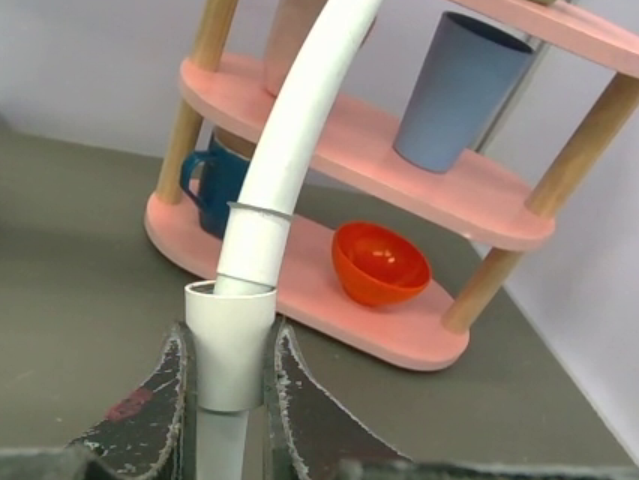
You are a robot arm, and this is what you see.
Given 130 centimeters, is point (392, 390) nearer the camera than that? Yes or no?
yes
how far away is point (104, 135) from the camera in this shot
83 centimeters
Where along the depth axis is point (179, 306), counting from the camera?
58 centimeters
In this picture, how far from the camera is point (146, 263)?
61 centimeters
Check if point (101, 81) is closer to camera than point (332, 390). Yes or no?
no
